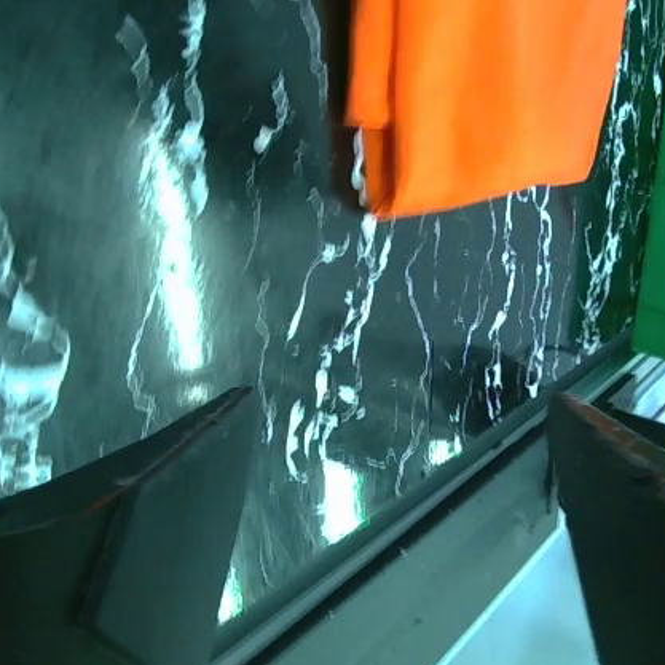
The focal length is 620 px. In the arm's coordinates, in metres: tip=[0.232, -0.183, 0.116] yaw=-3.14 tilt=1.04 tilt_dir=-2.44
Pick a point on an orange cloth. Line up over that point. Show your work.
Orange cloth: pixel (488, 34)
Spot straight below the gripper: (160, 326)
Offset right in the image ~ 0.150 m
Offset up in the image ~ 0.109 m
Image right, in the arm's axes = (cos(yaw), sin(yaw)) = (cos(-3.14), sin(-3.14)) = (-1.000, -0.002)
Image up, in the arm's axes = (-sin(yaw), cos(yaw)) = (0.002, -1.000)
Move = offset right * image right + offset up * image up = 0.150 * (-1.000, -0.002) + 0.109 * (0.002, -1.000) = (-0.150, -0.109) m
Target = tip + move = (0.232, -0.183) + (-0.150, -0.109) = (0.082, -0.292) m
Length of the move = sqrt((-0.150)**2 + (-0.109)**2) = 0.185 m
Lined up before moving (within 0.02 m)? 0.185 >= 0.02, so no
